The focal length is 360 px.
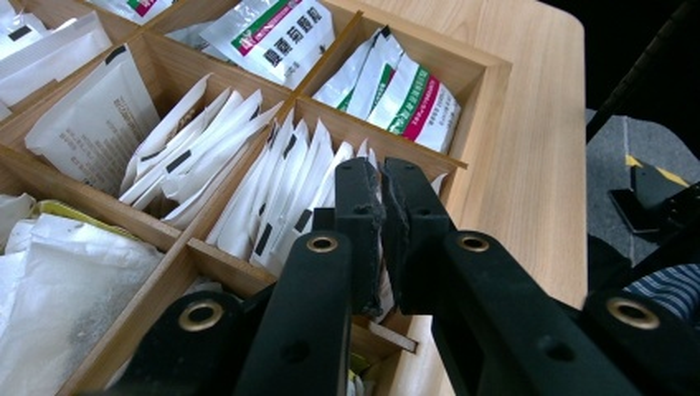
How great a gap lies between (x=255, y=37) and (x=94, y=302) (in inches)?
4.60

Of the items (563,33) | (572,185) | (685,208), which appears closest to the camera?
(572,185)

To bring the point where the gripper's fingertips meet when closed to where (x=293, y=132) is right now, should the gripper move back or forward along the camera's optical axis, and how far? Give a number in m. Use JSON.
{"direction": "forward", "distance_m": 0.020}

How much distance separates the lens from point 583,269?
21.0 centimetres

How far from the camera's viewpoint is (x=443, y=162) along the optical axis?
13.5cm

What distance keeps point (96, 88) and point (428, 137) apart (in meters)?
0.133

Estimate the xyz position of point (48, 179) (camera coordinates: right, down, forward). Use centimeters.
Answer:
(-8.8, -0.6, 10.4)

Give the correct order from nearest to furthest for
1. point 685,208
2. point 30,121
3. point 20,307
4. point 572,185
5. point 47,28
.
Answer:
1. point 20,307
2. point 30,121
3. point 47,28
4. point 572,185
5. point 685,208

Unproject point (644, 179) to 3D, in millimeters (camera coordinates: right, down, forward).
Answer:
(1001, -66, 1207)

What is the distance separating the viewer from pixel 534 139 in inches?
10.32

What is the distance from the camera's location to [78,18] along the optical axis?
0.492 feet

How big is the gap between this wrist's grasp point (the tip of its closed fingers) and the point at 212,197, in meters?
0.048

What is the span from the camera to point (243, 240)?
0.105 m

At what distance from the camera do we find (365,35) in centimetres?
18.1

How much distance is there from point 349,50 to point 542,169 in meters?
0.160

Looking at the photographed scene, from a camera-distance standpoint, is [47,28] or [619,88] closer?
[47,28]

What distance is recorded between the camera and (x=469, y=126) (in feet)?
0.487

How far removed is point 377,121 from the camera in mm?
156

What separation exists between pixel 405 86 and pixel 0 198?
15.4 centimetres

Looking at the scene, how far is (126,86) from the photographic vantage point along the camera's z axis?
0.141 meters

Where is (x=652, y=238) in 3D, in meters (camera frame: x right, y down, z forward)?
(0.940, 0.124, 1.103)

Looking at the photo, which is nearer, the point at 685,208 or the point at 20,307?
the point at 20,307

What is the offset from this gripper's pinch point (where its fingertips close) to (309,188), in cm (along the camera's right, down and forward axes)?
(-1.9, 0.1, 1.7)

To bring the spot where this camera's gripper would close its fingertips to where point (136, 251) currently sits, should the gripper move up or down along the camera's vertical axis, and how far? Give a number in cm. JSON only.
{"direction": "down", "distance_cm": 2.0}

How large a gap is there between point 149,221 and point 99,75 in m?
0.068

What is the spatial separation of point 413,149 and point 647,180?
1458 mm

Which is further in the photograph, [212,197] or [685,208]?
[685,208]
